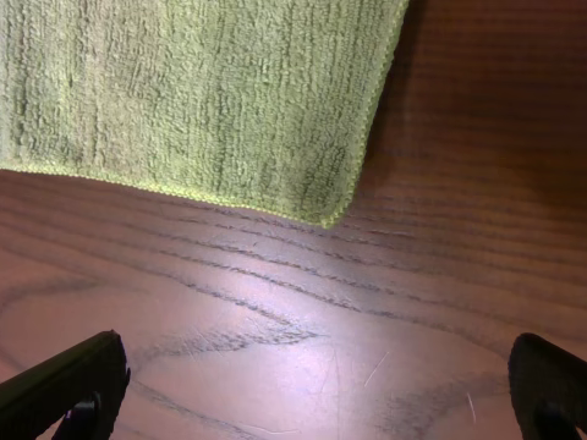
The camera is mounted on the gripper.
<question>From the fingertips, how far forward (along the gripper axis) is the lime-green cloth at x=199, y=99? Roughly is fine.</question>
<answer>9 cm</answer>
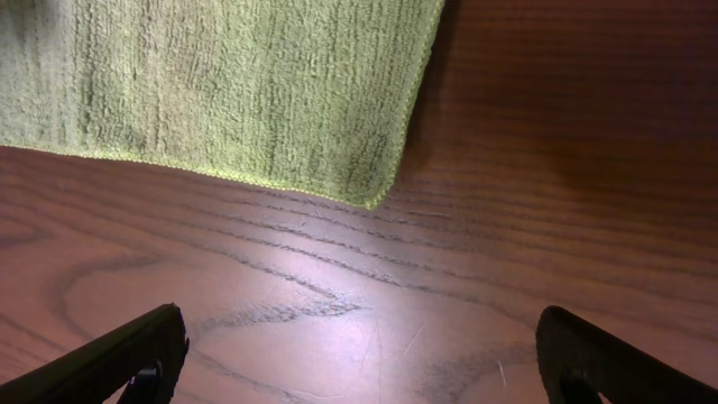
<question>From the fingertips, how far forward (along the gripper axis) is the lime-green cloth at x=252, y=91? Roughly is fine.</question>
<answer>9 cm</answer>
